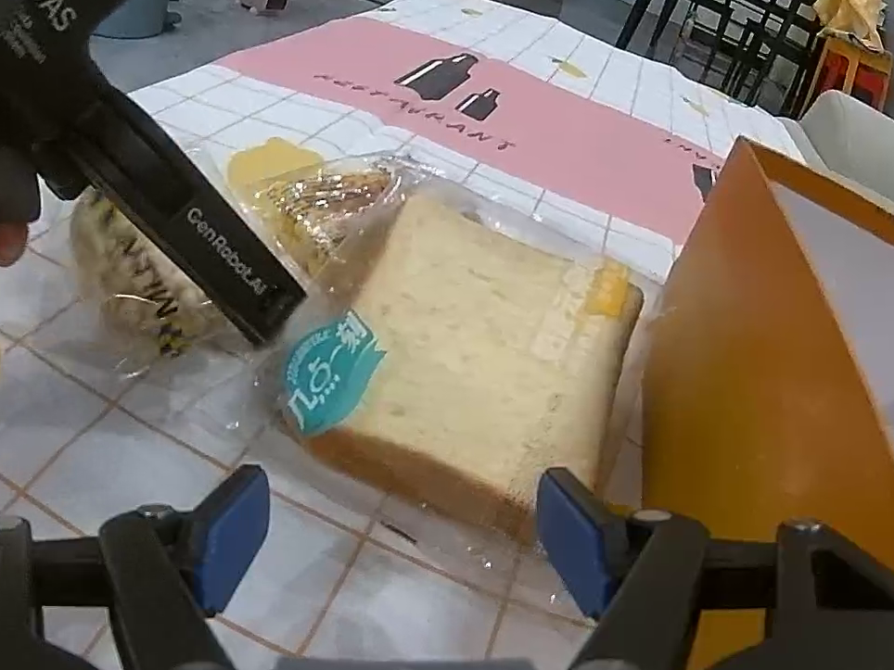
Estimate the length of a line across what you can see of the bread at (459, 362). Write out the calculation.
True size ≈ 7.8 cm
Opposite edges: (372, 330), (608, 417)
Size in the image = √((608 − 372)² + (417 − 330)²) = 252 px
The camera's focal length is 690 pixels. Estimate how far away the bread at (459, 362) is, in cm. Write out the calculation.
Distance = focal length × true size ÷ size in the image = 690 × 7.8 ÷ 252 = 21.4 cm
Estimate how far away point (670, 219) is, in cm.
44.0
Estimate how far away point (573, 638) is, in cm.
17.7
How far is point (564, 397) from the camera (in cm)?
20.6
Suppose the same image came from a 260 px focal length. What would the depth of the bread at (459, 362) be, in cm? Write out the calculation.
Distance = focal length × true size ÷ size in the image = 260 × 7.8 ÷ 252 = 8.0 cm
